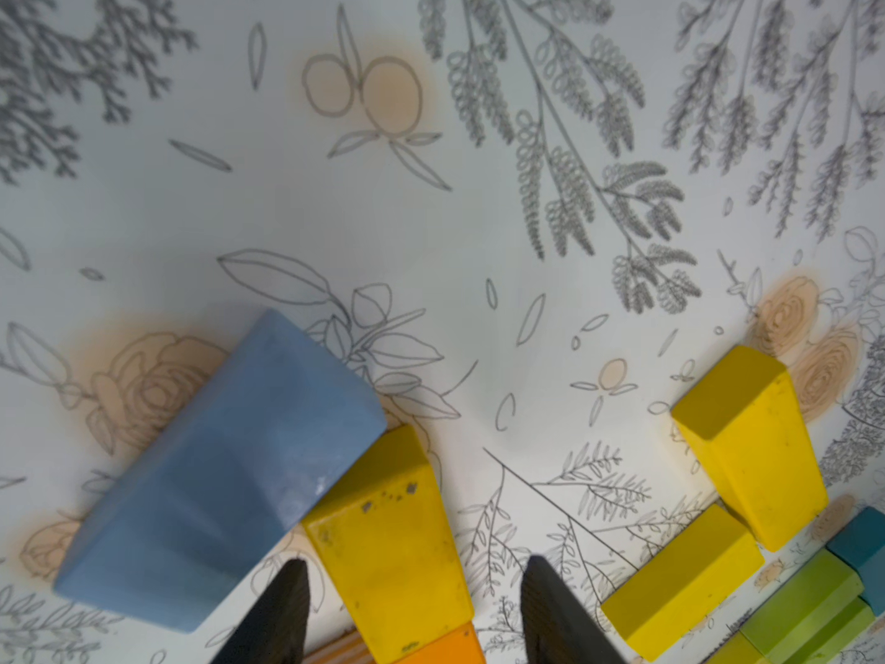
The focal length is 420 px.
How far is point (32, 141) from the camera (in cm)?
6.1
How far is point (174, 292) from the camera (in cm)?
7.5
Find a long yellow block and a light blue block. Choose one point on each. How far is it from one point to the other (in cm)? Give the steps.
Long yellow block: at (710, 558), depth ≈ 15.5 cm
Light blue block: at (285, 418), depth ≈ 7.5 cm
Difference across the image ≈ 14.8 cm
Depth difference = 15.5 - 7.5 = 8.0 cm
Straight-line distance = sqrt(difference across the image^2 + depth difference^2) = sqrt(14.8^2 + 8.0^2) = 16.8 cm
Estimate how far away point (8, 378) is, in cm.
7.2
